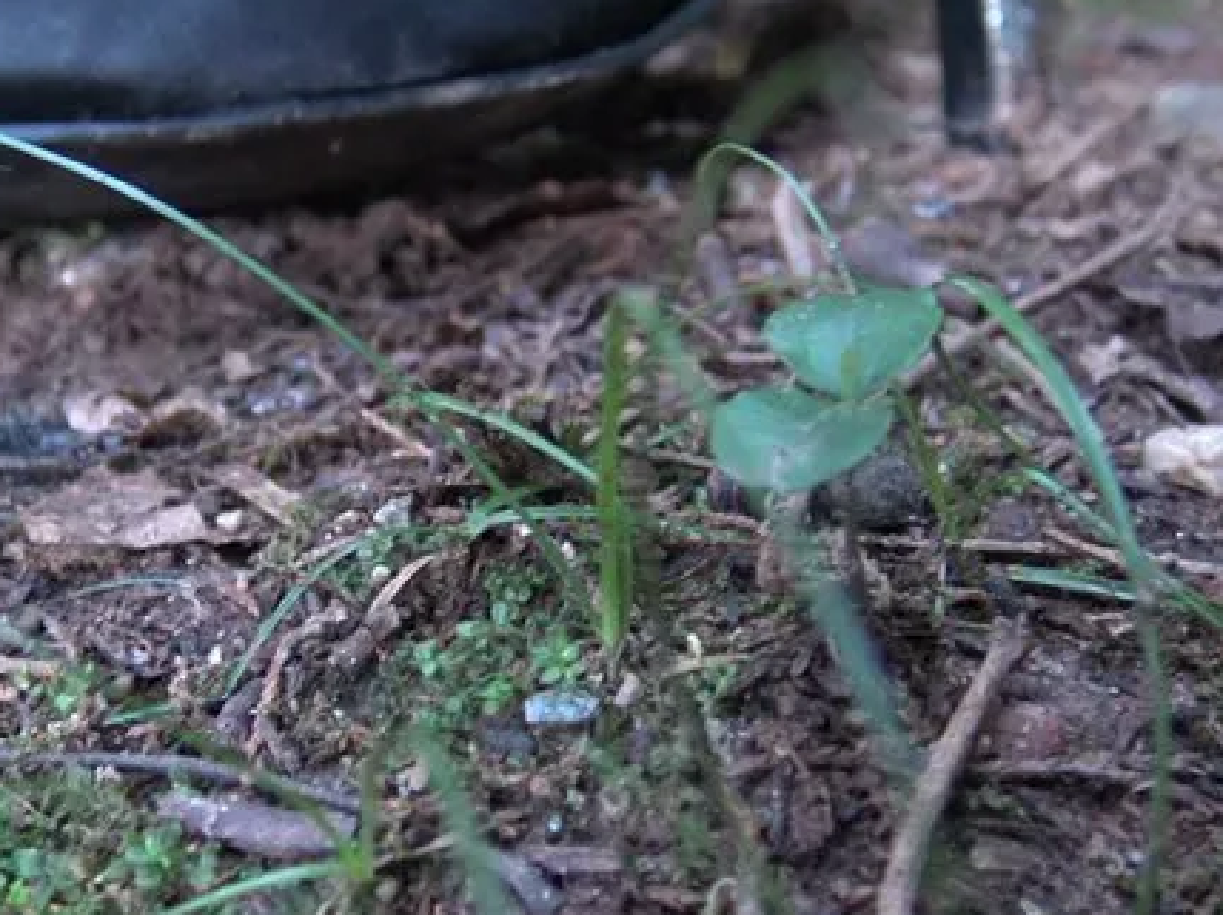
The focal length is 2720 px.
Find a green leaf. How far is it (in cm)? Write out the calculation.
Position in the image: (856, 337)
Edges: (768, 346), (942, 320)
Size in pixels = √((942 − 768)² + (346 − 320)²) = 176 px
True size ≈ 1.7 cm
Depth = focal length × true size ÷ size in pixels = 2720 × 1.7 ÷ 176 = 26.3 cm
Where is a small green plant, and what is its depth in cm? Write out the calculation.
Position in the image: (825, 389)
Edges: (736, 480), (919, 289)
Size in pixels = √((919 − 736)² + (480 − 289)²) = 265 px
True size ≈ 2.5 cm
Depth = focal length × true size ÷ size in pixels = 2720 × 2.5 ÷ 265 = 25.7 cm
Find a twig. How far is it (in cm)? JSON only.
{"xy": [141, 765], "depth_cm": 28.3}
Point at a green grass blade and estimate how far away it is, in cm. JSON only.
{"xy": [1141, 608], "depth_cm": 27.1}
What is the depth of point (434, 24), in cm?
39.3
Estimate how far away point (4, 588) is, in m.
0.323
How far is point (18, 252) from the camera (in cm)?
43.6
